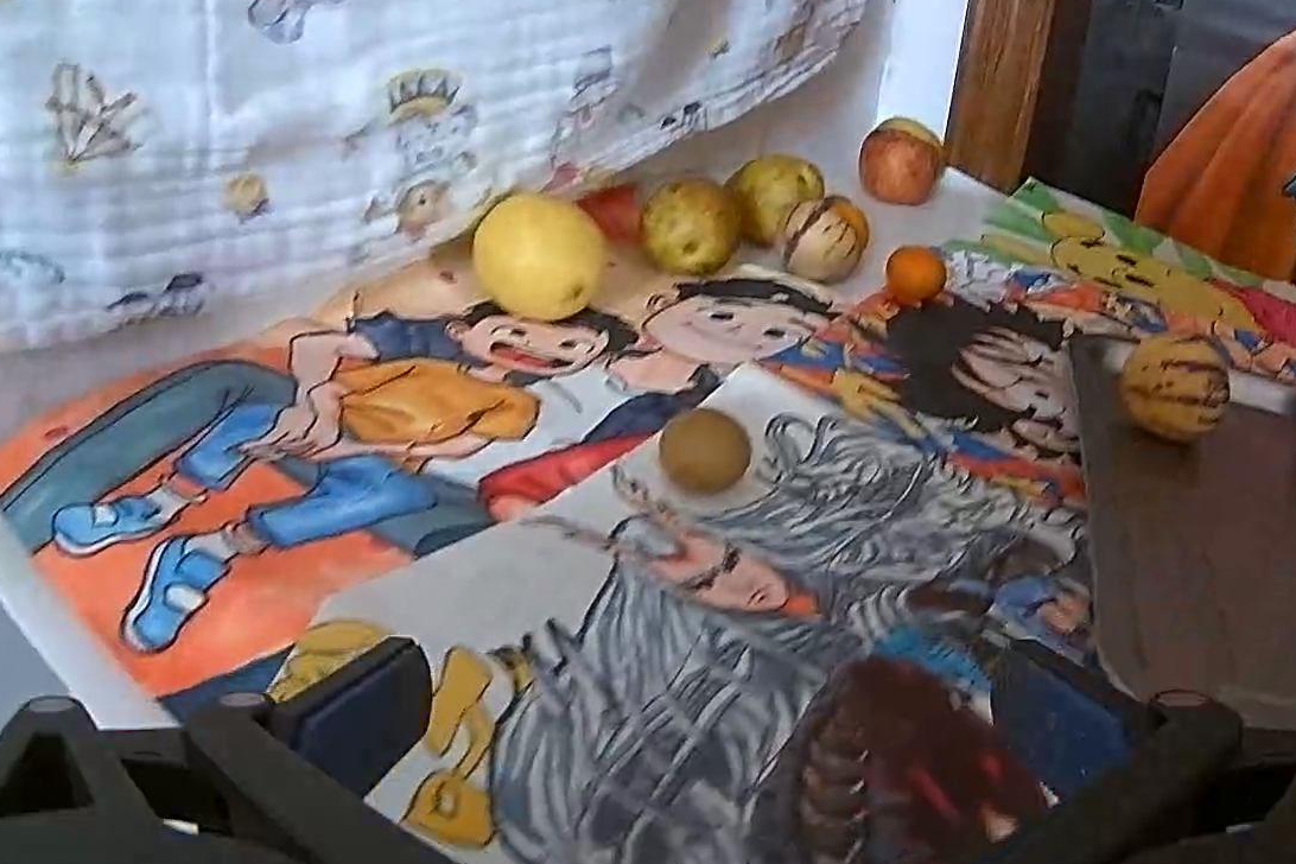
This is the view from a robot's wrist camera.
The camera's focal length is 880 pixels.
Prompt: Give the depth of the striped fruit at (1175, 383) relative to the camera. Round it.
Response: 33 cm

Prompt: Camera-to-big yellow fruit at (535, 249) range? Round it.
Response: 36 cm

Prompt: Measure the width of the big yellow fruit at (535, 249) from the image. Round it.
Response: 6 cm

